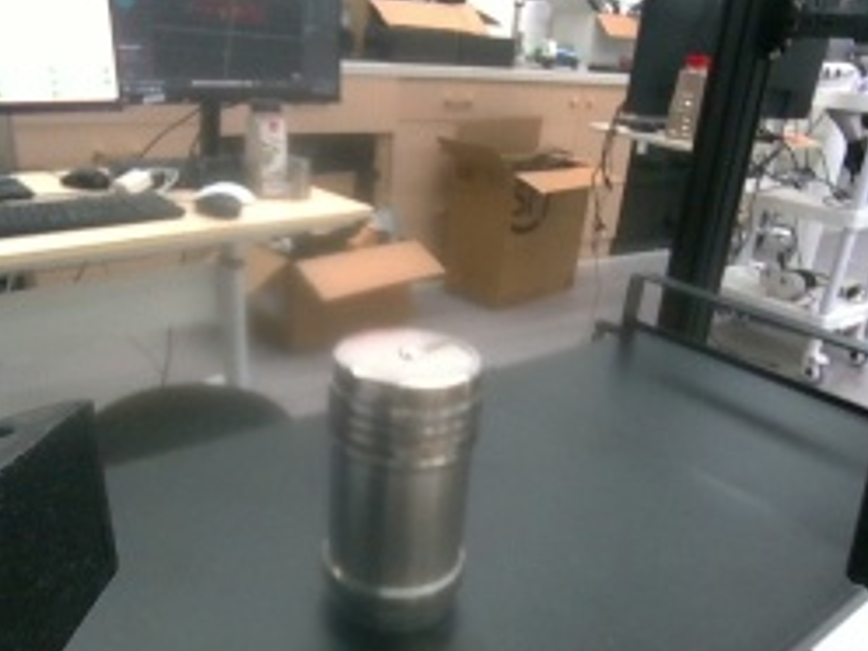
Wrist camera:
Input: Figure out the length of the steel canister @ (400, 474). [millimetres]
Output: 85 mm
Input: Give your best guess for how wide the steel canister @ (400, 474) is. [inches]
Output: 1.4 in
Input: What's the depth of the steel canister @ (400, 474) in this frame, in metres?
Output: 0.196 m
